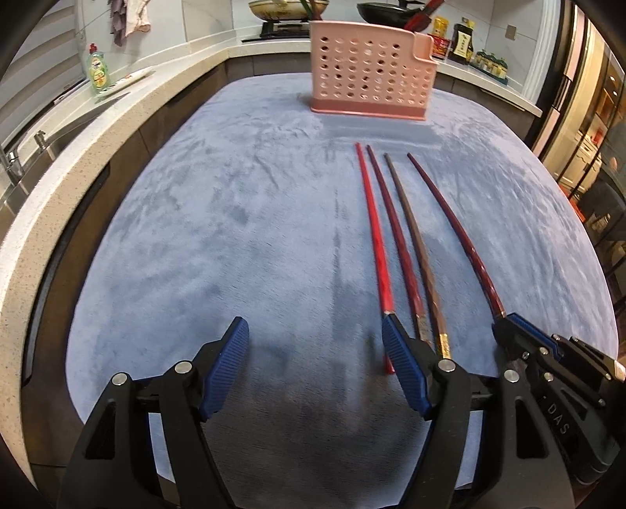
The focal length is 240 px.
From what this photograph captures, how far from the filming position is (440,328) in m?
0.138

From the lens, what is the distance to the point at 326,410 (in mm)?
117

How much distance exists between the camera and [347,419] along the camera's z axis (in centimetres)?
11.4

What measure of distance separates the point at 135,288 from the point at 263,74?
0.788 metres

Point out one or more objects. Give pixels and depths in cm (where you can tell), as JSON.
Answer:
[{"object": "stone counter", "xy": [68, 167]}, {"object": "green soap bottle", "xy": [98, 70]}, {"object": "holder", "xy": [367, 74], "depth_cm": 25.6}]

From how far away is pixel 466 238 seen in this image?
0.183m

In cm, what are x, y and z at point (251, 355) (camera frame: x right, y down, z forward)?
(-3.8, 6.2, 13.5)

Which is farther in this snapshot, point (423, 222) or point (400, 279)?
point (423, 222)

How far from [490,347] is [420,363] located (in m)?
0.108

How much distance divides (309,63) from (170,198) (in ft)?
2.277

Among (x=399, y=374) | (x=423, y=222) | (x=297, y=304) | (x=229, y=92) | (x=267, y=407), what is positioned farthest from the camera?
(x=229, y=92)

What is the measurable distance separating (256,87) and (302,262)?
428 mm

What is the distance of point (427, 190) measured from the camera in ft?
0.711

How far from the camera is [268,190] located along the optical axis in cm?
21.3

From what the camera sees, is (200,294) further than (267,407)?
Yes

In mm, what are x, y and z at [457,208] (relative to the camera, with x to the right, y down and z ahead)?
(142, -45, 204)

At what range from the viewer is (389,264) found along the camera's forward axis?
171mm

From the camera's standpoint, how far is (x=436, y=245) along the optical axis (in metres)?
0.180
